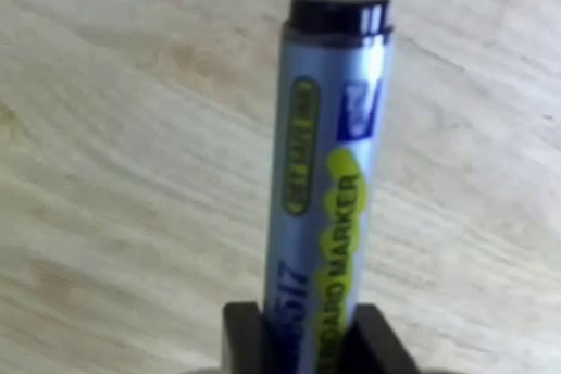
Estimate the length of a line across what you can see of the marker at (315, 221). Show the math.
Real size ≈ 1.8 cm
Endpoints: (269, 215), (366, 228)
Size in pixels = √((366 − 269)² + (228 − 215)²) = 98 px
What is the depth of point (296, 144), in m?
0.14
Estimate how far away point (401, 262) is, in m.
0.34
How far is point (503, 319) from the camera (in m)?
0.36
